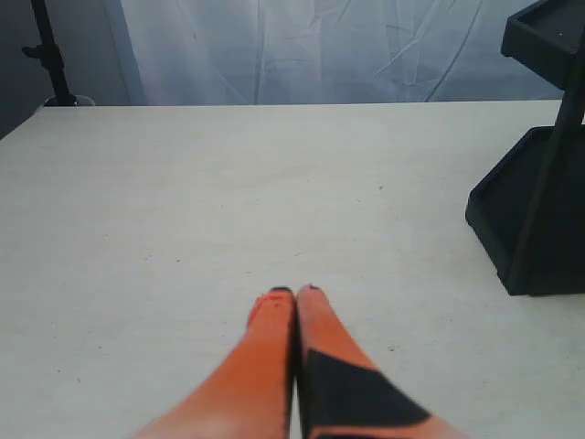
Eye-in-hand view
the rack along-axis offset from the fingertips:
19.5 cm.
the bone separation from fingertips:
Not found.
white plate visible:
0.
